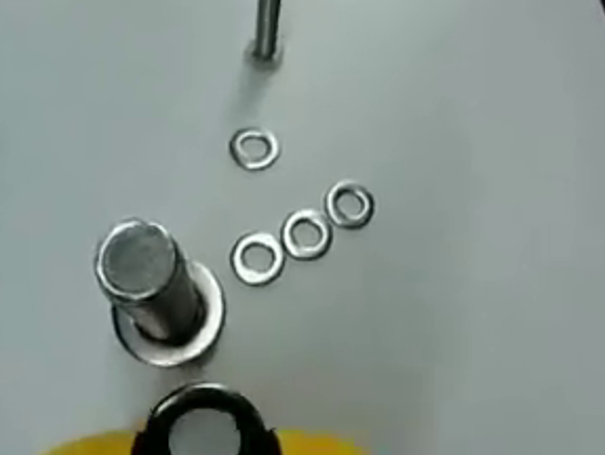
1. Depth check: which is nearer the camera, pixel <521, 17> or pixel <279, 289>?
pixel <279, 289>
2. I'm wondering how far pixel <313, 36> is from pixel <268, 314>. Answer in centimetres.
13 centimeters
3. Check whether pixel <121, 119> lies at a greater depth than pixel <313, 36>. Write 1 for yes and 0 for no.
0
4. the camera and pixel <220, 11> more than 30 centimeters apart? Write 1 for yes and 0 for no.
0
